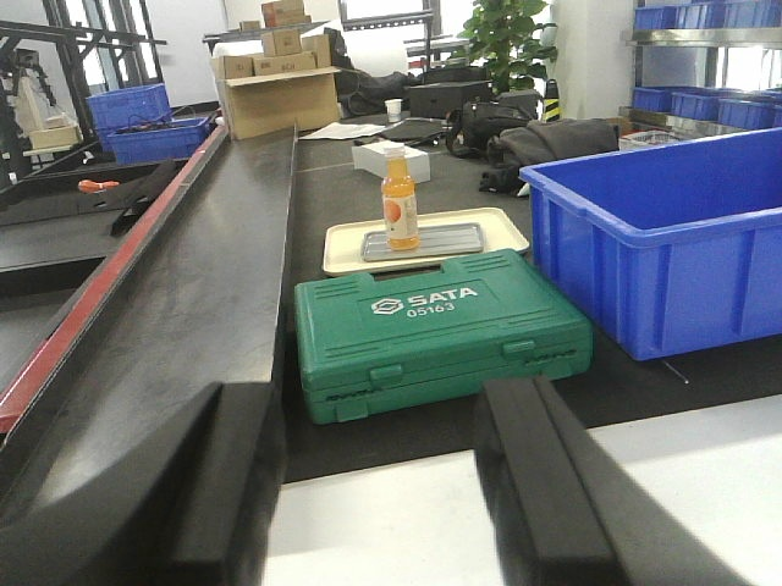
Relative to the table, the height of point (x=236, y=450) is 14.8 inches.
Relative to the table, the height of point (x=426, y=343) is 3.5 inches.
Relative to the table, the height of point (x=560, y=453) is 14.8 inches.
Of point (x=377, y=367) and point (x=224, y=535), point (x=377, y=367) is lower.
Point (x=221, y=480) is 14.8 inches above the table.
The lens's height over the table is 17.3 inches.
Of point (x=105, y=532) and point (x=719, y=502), point (x=719, y=502) is lower.
